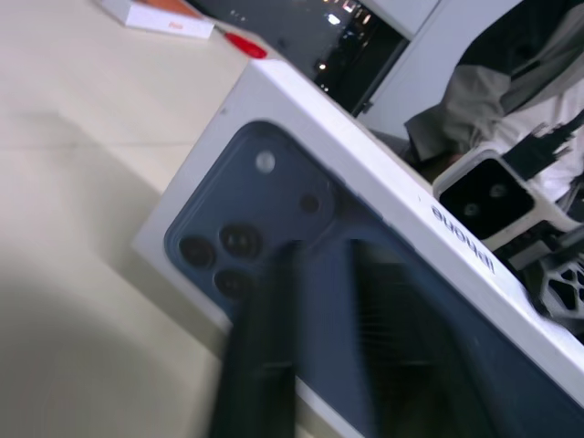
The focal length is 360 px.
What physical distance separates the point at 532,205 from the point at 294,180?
0.157 m

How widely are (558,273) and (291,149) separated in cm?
13.9

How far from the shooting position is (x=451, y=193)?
0.214 meters

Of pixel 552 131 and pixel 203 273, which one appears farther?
pixel 552 131

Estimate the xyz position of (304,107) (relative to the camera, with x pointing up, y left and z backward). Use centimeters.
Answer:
(3.5, -0.3, -10.9)

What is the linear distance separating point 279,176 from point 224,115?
2.7 cm

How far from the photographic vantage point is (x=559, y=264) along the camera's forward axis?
6.64 inches

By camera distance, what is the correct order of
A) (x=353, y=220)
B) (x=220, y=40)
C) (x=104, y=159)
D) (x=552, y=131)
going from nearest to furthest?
1. (x=353, y=220)
2. (x=552, y=131)
3. (x=104, y=159)
4. (x=220, y=40)

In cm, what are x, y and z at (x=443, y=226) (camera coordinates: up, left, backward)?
(-0.2, -5.0, -11.9)

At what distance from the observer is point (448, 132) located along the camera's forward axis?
89.4 centimetres

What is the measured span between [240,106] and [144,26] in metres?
0.461

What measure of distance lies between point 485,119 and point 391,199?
0.898 meters

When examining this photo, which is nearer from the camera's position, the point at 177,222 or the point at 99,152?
the point at 177,222

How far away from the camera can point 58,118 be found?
25.9 centimetres

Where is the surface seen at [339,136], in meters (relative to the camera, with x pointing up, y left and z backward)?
(0.026, -0.014, -0.111)

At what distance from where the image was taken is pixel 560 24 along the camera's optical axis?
797mm

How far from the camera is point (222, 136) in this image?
0.118m

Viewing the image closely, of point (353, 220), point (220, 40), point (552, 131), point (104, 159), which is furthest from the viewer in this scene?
point (220, 40)

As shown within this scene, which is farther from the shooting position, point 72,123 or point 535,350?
point 72,123

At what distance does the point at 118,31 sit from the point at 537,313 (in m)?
0.496

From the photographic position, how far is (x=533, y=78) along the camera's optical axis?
0.828 meters

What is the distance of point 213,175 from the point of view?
0.405ft

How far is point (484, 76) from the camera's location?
0.853 meters
